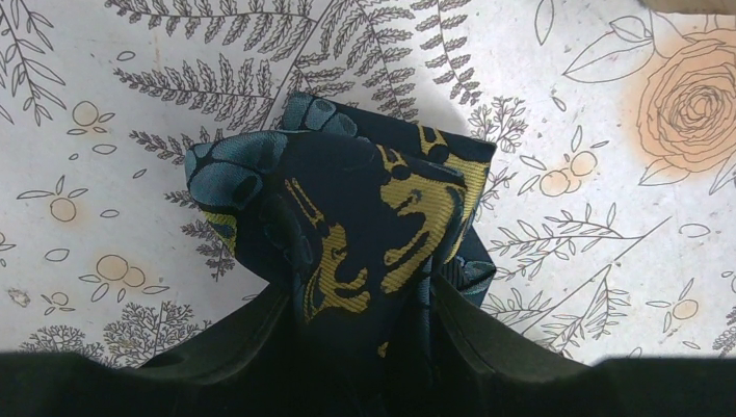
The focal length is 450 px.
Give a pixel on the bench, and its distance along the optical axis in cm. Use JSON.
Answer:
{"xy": [84, 62], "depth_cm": 12.4}

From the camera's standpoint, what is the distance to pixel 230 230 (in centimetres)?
10.8

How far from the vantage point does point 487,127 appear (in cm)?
13.4

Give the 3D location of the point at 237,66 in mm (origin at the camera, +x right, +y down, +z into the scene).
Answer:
(-36, -40, 126)

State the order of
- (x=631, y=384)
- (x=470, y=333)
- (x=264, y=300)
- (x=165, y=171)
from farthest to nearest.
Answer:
(x=165, y=171) > (x=264, y=300) > (x=470, y=333) > (x=631, y=384)

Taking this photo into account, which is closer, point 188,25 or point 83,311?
point 188,25

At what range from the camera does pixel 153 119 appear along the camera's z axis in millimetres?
131

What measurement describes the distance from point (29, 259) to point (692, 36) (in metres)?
0.22

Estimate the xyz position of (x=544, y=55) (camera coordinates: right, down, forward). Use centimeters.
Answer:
(5.0, -4.3, 12.6)

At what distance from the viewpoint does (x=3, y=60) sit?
0.12 metres

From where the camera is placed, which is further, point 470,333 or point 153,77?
point 153,77

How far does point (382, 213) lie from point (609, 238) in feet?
0.32

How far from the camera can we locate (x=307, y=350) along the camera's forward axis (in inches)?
4.07

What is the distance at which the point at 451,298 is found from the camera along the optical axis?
10.8 cm

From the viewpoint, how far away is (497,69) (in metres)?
0.13

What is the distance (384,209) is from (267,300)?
3.7 centimetres

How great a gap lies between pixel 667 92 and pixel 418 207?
93 millimetres

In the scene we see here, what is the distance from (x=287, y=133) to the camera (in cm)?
10.1
